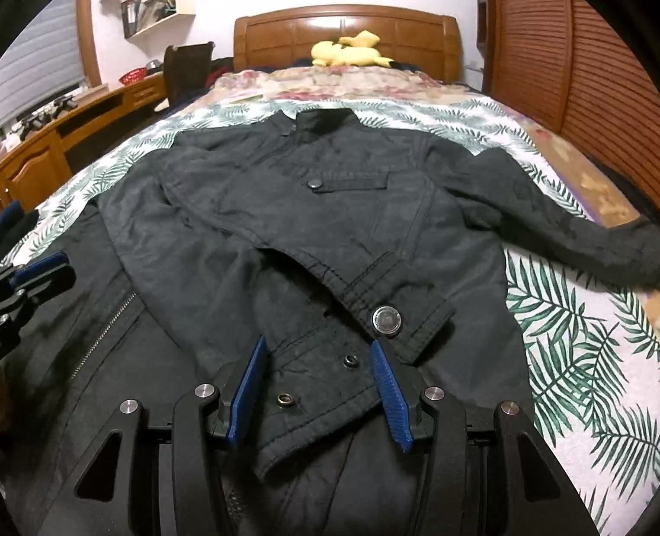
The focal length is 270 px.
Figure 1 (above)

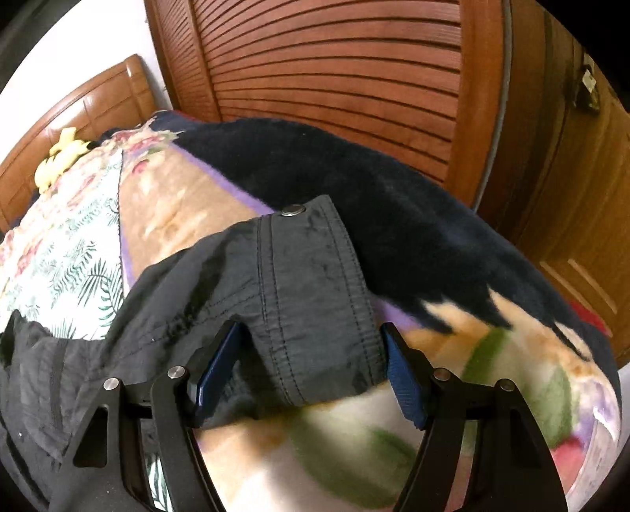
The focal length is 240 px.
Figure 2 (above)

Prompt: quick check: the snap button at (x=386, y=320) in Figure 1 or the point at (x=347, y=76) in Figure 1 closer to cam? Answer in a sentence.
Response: In the comparison between the snap button at (x=386, y=320) in Figure 1 and the point at (x=347, y=76) in Figure 1, the closer to the camera is the snap button at (x=386, y=320) in Figure 1.

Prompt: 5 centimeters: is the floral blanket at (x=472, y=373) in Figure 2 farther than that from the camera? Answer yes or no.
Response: Yes

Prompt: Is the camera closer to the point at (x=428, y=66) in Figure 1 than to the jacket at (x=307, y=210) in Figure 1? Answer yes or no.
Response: No

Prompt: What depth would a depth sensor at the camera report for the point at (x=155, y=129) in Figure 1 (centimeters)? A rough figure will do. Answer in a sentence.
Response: The point at (x=155, y=129) in Figure 1 sits 67 centimeters from the camera.

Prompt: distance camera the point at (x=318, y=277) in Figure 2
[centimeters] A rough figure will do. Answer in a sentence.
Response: The point at (x=318, y=277) in Figure 2 lies at roughly 12 centimeters from the camera.

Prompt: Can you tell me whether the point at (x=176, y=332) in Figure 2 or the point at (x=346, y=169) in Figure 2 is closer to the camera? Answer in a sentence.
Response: Of the point at (x=176, y=332) in Figure 2 and the point at (x=346, y=169) in Figure 2, the camera is closer to the point at (x=176, y=332) in Figure 2.

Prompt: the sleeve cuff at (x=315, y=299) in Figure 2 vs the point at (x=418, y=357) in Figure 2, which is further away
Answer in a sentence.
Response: For the sleeve cuff at (x=315, y=299) in Figure 2 versus the point at (x=418, y=357) in Figure 2, the deeper object is the sleeve cuff at (x=315, y=299) in Figure 2.

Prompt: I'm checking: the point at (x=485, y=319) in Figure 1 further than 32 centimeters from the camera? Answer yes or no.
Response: No

